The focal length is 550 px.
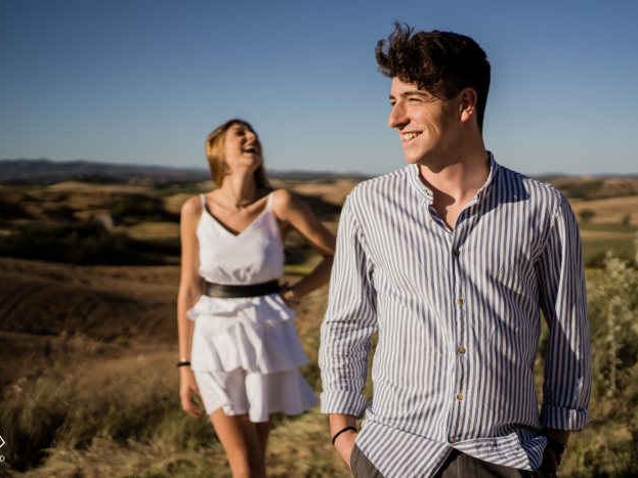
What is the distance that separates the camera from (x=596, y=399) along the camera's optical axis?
165 inches

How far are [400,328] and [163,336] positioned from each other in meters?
5.78

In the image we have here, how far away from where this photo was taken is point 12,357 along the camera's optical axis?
506 cm

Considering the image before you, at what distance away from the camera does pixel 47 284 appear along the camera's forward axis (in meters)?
6.21

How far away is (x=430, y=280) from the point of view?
136 centimetres

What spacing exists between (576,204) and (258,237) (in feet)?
21.5

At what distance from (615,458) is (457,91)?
9.31 ft

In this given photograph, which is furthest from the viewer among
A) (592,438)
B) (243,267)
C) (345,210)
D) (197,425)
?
(197,425)

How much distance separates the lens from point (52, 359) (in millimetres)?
5187

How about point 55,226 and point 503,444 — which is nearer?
point 503,444

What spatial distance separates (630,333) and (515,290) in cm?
370

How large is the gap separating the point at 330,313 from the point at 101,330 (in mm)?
5295

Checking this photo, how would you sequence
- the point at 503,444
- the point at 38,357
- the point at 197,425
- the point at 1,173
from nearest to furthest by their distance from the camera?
the point at 503,444 → the point at 197,425 → the point at 38,357 → the point at 1,173

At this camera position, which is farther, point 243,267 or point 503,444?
point 243,267

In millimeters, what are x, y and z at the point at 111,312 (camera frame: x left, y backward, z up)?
(2428, -6422, -861)

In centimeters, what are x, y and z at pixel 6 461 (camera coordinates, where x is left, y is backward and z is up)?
(208, -366, -148)

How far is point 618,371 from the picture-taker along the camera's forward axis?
166 inches

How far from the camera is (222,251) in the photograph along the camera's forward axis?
267cm

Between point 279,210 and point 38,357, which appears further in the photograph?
point 38,357

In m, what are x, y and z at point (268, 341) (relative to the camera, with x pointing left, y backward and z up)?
(0.24, -2.67, -0.50)

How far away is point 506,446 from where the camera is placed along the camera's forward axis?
1.30m

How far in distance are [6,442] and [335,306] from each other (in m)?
3.26

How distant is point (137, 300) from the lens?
7001 mm
